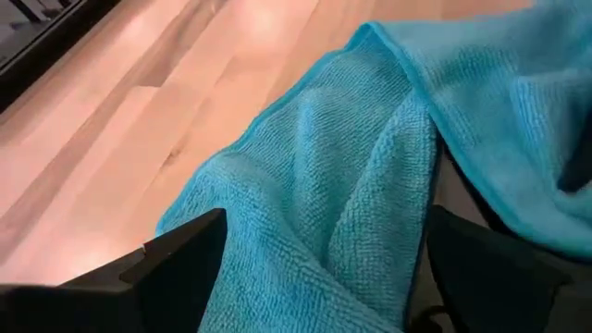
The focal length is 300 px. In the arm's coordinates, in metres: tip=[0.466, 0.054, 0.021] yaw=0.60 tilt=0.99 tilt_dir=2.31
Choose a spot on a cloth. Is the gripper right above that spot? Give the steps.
Cloth: at (319, 181)
Where the gripper would land: (330, 233)
Gap right in the picture ≈ -0.002 m
Gap up in the picture ≈ 0.023 m
Picture right, in the arm's axes = (cos(yaw), sin(yaw)) = (cos(0.60), sin(0.60)) = (0.825, 0.565)
Picture up, in the arm's axes = (-sin(yaw), cos(yaw)) = (-0.565, 0.825)
Move = gap right × picture right + gap up × picture up = -0.002 × (0.825, 0.565) + 0.023 × (-0.565, 0.825) = (-0.015, 0.018) m
Target = tip + move = (0.466, 0.054) + (-0.015, 0.018) = (0.451, 0.072) m
Distance to move = √((-0.015)² + 0.018²) = 0.023 m
Lined up (within 0.02 m)? 0.023 ≥ 0.02, so no
